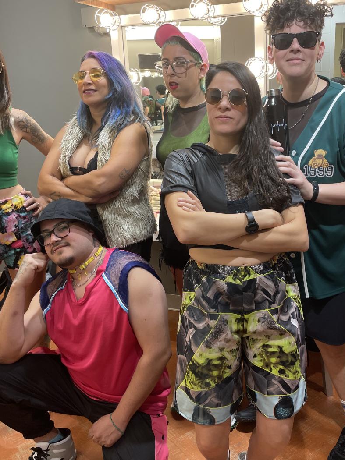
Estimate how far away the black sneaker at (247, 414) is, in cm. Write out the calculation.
Opposite edges: (236, 414), (256, 413)
Physical span parallel to the image plane ~ 9.8 cm
Span in pixels = sqrt((256 - 236)**2 + (414 - 413)**2) = 20 px
Focal length ~ 430 px
Distance from the camera = focal length * physical span / span in pixels = 430 * 9.8 / 20 = 210.7 cm
